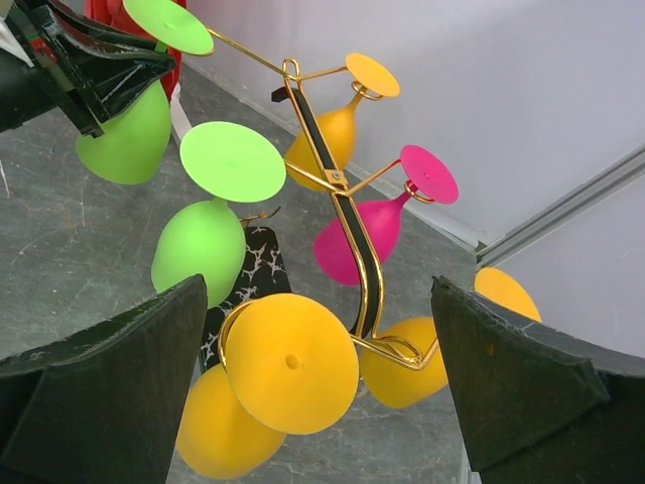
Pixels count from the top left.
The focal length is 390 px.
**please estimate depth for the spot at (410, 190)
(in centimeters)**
37.9cm

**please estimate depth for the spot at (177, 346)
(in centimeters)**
11.9cm

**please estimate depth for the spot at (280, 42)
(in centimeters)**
66.1cm

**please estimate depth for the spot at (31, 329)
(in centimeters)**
41.6cm

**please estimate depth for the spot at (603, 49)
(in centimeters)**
54.4cm

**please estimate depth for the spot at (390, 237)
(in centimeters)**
43.7cm

